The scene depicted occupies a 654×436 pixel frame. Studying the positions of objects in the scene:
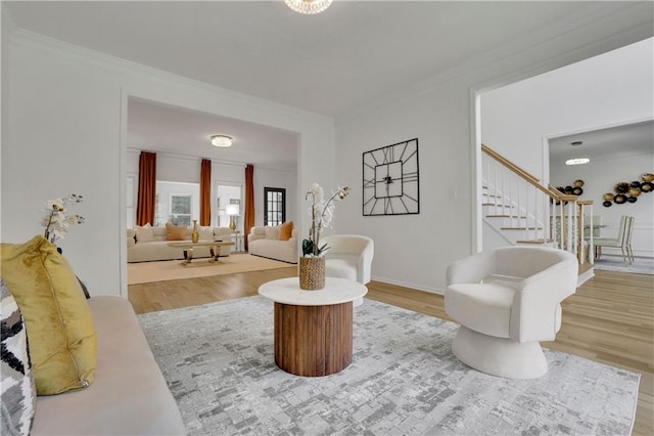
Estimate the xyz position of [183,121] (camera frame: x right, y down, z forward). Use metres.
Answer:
(-2.52, -1.70, 5.05)

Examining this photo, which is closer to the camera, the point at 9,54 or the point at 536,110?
the point at 9,54

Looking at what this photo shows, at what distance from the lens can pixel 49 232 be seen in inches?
87.0

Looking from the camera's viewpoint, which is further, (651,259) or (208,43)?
(651,259)

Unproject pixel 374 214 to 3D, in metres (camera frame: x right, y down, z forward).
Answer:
(0.72, -0.05, 4.36)

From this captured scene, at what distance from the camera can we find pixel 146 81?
3.30 meters

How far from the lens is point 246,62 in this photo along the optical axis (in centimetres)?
317

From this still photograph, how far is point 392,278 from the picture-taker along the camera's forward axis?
13.3ft

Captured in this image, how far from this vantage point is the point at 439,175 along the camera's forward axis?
353cm

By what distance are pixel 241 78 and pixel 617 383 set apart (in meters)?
4.19

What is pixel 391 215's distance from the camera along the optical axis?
4.10 meters

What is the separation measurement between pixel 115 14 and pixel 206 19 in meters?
0.74

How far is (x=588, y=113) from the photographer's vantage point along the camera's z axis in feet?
17.0

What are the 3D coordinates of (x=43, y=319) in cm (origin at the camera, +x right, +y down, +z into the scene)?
(-78, 28, 79)

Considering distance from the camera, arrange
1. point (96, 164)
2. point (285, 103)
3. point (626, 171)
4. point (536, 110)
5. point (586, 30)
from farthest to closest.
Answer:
point (626, 171), point (536, 110), point (285, 103), point (96, 164), point (586, 30)

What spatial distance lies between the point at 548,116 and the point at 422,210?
3.90 meters

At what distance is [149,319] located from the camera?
2.60 m

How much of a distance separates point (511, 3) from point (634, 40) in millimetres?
1030

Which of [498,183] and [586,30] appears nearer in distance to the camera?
[586,30]

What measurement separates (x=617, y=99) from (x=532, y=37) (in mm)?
3852

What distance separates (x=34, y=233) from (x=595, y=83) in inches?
329

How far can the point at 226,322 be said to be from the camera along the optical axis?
2506 mm

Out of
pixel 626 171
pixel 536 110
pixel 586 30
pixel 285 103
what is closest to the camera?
pixel 586 30
